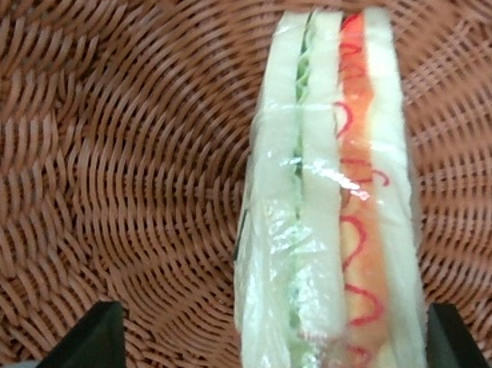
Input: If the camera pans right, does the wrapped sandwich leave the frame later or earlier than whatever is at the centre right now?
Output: Later
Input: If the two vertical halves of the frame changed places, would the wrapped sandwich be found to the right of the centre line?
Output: No
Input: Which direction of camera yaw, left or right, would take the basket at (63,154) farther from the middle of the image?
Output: Right
